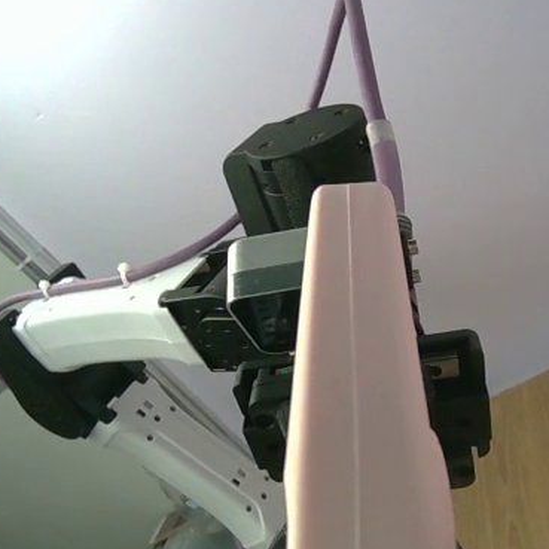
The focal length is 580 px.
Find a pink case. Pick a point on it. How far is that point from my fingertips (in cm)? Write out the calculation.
Where the fingertips would meet: at (363, 541), depth: about 9.6 cm
Pink case: at (374, 548), depth: about 5.6 cm
Forward = object depth - fingertip depth = 5.6 - 9.6 = -4.0 cm
Right of the fingertips: about 0.1 cm
Down from the fingertips: about -1.3 cm
Distance = sqrt(forward^2 + right^2 + down^2) = sqrt((-4.0)^2 + 0.1^2 + (-1.3)^2) = 4.2 cm
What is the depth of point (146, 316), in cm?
36.2
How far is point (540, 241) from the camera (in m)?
0.698
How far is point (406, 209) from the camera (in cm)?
69.6
